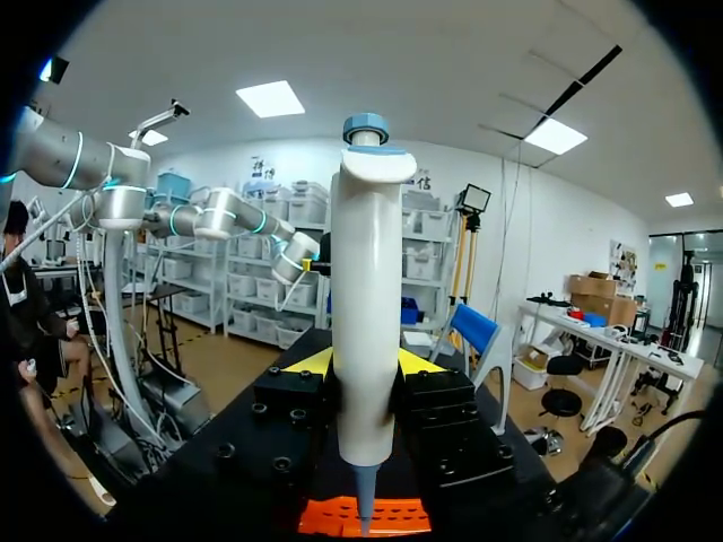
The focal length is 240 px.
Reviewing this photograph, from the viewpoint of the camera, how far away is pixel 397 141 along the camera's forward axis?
269.1cm

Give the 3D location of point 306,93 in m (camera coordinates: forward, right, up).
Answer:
(1.835, -0.584, 1.673)

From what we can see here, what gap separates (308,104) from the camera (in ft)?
6.702

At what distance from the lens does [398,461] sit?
0.330 m

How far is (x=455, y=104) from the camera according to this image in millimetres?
1767

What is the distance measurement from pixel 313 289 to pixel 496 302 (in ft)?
7.075

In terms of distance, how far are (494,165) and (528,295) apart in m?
1.763

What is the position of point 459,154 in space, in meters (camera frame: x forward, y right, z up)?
(2.635, 1.176, 1.401)

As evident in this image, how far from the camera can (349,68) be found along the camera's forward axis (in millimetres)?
1467

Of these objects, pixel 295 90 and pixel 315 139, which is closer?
pixel 295 90

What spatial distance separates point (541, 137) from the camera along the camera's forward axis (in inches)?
70.15

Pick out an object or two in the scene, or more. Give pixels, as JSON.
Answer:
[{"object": "pipette", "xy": [366, 328]}]

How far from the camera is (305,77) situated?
1586 millimetres

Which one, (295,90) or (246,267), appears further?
(246,267)

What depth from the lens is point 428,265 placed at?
6.932 feet

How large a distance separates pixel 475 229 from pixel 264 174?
265.0 centimetres

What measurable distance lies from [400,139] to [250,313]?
2.741 m

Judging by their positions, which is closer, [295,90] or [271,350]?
[295,90]
